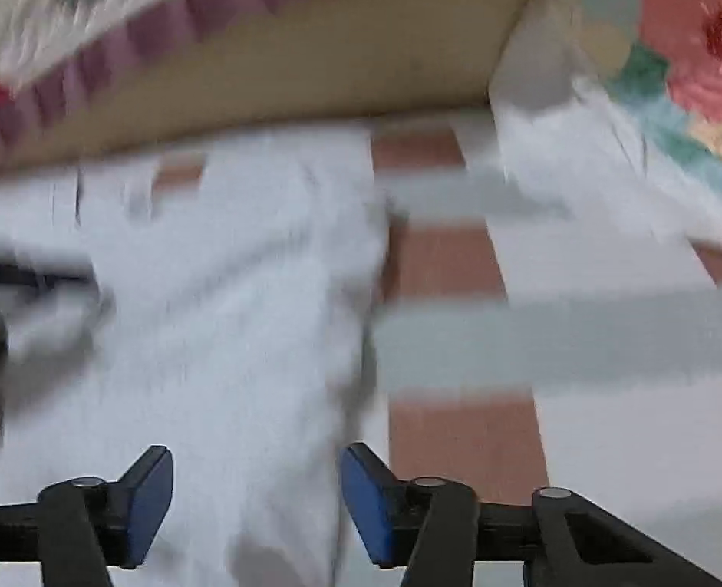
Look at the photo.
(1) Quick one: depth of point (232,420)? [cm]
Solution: 27
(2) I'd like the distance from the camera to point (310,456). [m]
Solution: 0.26
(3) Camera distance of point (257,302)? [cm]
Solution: 34
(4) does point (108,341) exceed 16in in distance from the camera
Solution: no
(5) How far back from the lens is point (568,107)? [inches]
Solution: 18
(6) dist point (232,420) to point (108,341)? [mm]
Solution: 103
